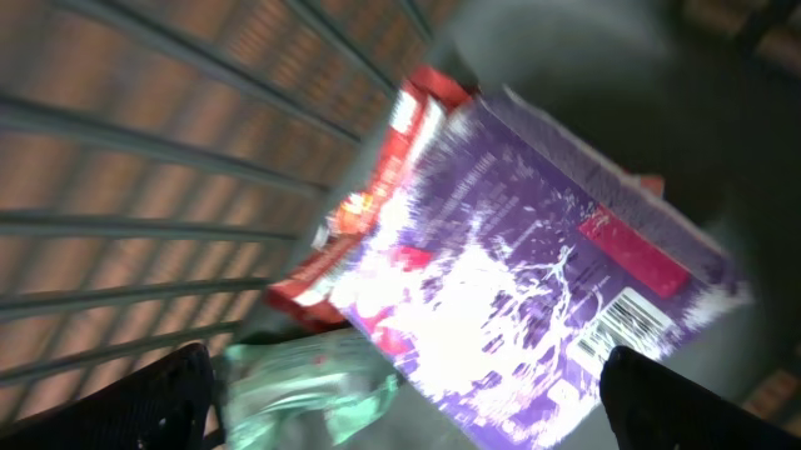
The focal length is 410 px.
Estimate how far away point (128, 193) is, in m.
0.146
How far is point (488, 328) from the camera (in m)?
0.164
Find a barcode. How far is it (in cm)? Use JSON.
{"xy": [630, 324], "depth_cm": 14.5}
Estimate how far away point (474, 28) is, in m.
0.229
